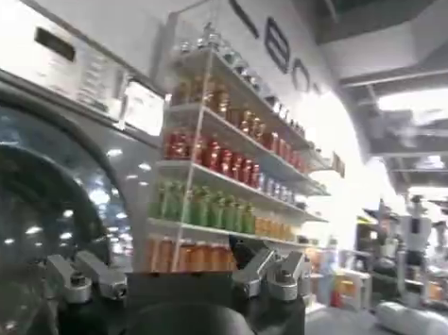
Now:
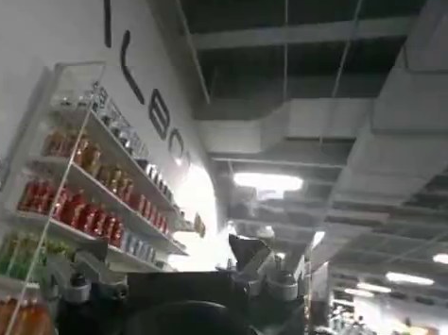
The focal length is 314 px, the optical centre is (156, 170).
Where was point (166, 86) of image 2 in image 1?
[281, 11]
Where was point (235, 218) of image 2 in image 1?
[383, 152]
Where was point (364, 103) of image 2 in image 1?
out of view
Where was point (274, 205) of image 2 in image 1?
[443, 127]
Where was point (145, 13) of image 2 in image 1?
out of view
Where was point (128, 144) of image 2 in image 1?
[253, 82]
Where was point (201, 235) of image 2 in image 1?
[341, 174]
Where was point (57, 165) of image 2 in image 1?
[189, 112]
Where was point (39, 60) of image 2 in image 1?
[153, 16]
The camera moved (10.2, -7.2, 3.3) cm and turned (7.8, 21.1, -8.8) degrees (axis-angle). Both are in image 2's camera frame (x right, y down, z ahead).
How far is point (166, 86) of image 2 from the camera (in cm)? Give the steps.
Match in image 1: (281, 11)
Lens distortion: small
With the camera's turn undone = (281, 11) rotated by (-7.8, -21.1, 8.8) degrees = (173, 81)
Disparity in x = 173 - 166 = 7 px, too small to triangulate
Depth by eye ≈ 383.2 cm
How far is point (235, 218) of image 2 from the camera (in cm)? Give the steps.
Match in image 1: (383, 152)
Lens distortion: small
With the camera's turn undone = (383, 152) rotated by (-7.8, -21.1, 8.8) degrees = (237, 216)
Disparity in x = 237 - 235 = 2 px, too small to triangulate
Depth by eye ≈ 783.2 cm
